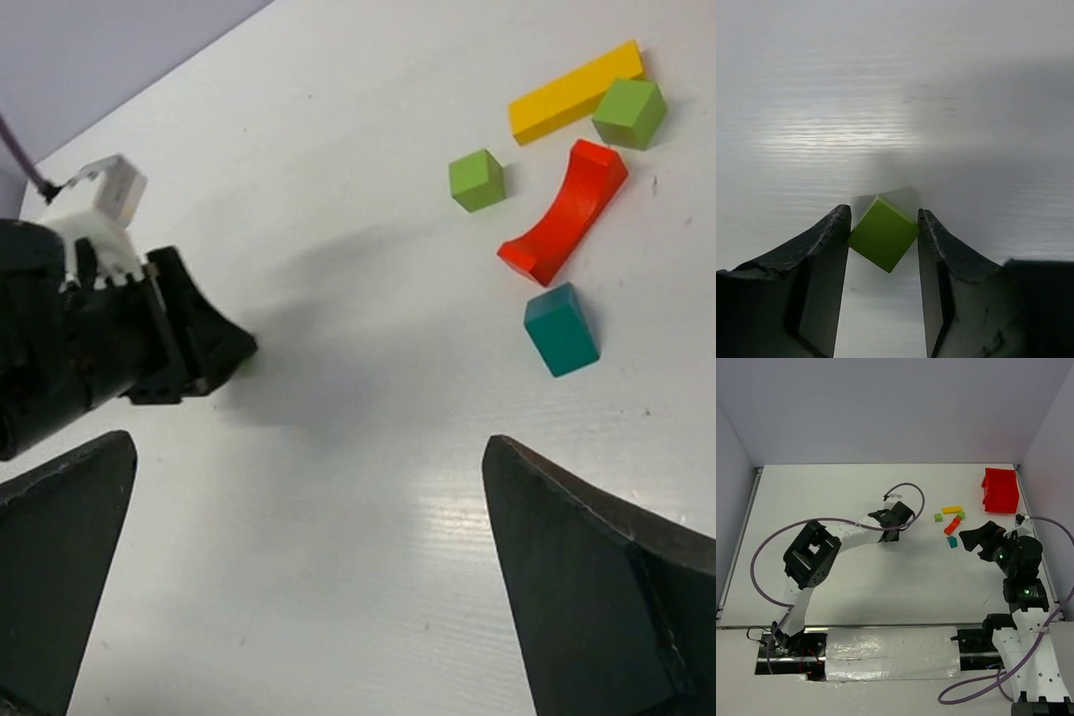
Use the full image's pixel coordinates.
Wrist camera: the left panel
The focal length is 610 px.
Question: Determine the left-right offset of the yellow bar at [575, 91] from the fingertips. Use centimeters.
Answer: Right: 14.4 cm.

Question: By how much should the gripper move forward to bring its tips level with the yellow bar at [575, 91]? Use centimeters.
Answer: 26.5 cm.

